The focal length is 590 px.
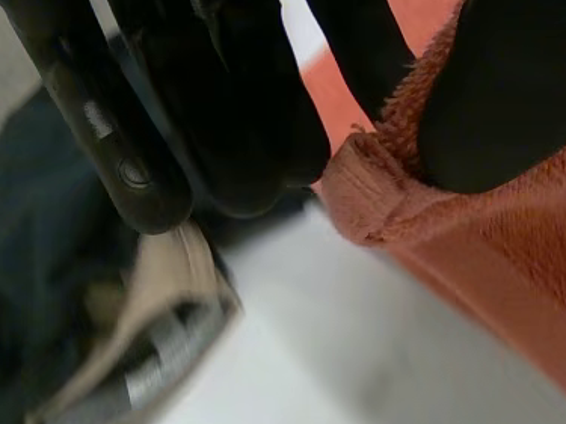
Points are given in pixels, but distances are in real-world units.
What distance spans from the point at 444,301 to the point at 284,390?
0.08 m

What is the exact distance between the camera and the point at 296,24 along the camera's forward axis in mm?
417

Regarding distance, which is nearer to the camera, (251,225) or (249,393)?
(249,393)

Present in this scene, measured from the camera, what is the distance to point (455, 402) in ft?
0.65

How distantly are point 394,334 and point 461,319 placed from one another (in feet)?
0.10

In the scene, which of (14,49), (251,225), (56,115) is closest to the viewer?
(251,225)

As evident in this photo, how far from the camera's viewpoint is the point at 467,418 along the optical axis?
19.2 centimetres

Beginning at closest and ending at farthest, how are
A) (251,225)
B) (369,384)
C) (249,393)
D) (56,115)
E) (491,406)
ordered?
(491,406) < (369,384) < (249,393) < (251,225) < (56,115)

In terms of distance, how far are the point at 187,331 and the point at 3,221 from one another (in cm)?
10.9

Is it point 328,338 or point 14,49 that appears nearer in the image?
point 328,338

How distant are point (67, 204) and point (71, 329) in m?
0.09

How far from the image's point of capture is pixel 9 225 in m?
0.30

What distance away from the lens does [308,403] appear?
0.803 feet

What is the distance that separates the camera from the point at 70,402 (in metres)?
0.32

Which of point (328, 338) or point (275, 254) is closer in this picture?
point (328, 338)

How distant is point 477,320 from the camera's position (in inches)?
8.18

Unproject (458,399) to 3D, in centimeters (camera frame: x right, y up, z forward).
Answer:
(6.0, -6.4, 19.8)

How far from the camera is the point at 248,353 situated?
286mm

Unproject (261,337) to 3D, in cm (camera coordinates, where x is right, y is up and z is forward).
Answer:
(-1.0, -6.0, 28.5)

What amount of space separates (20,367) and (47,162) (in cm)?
14.6

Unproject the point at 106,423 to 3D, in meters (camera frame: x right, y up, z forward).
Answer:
(-0.090, -0.108, 0.305)

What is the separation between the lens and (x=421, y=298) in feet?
0.76

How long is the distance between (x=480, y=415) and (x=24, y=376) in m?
0.24
